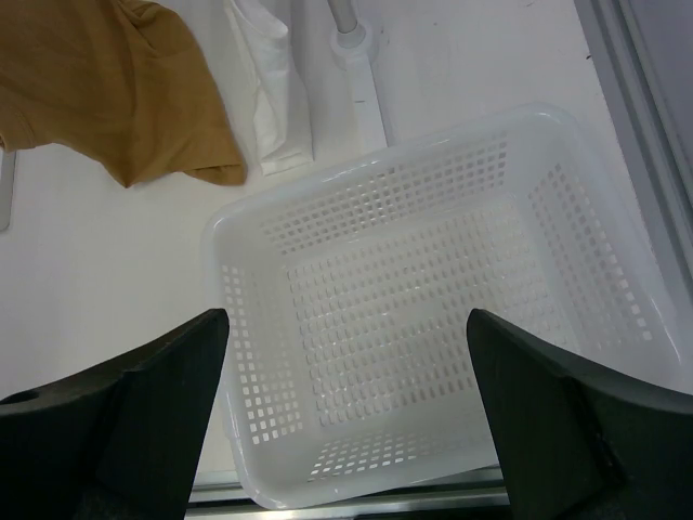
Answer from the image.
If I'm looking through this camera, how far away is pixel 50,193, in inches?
Around 22.5in.
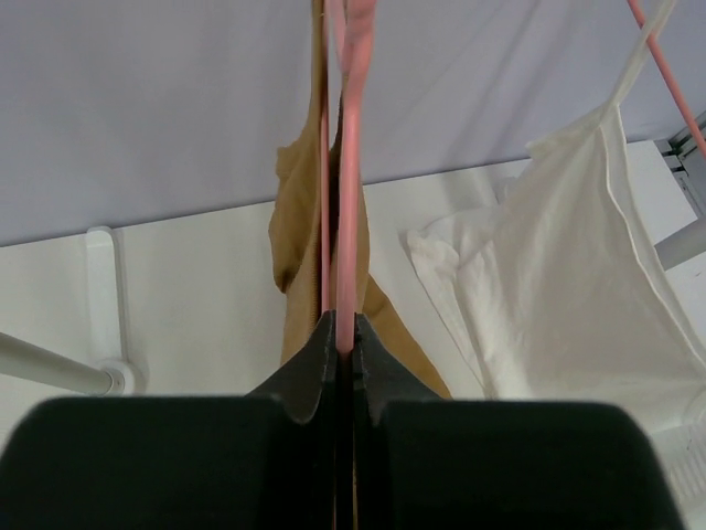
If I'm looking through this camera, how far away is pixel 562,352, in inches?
Around 16.0in.
